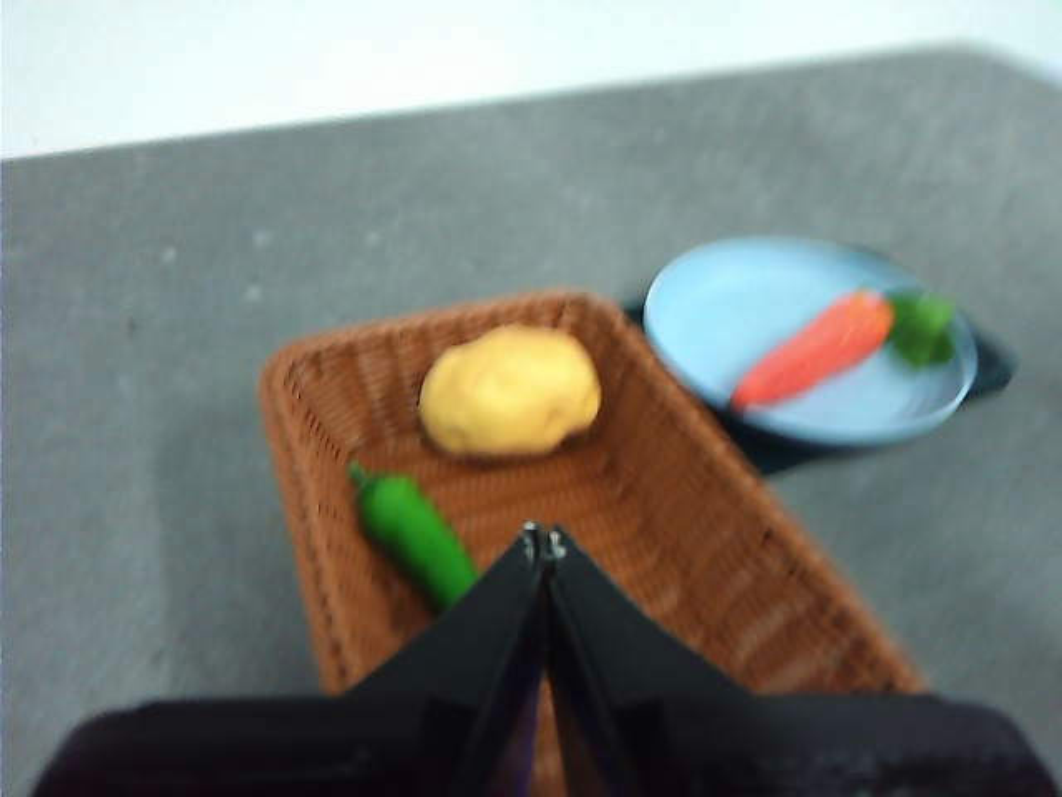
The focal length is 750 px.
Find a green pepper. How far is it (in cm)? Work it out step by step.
Location: (417, 532)
Endpoints: (384, 550), (435, 507)
Size in the image = sqrt((435 - 384)^2 + (550 - 507)^2) = 67 px
Physical size: about 2.9 cm
Depth = focal length * physical size / size in the image = 750 * 2.9 / 67 = 32.5 cm
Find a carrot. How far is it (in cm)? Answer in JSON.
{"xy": [813, 347], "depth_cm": 46.6}
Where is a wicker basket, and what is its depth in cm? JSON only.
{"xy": [301, 391], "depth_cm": 37.1}
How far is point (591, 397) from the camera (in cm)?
38.2
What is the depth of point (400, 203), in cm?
62.6
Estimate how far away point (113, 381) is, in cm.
44.5
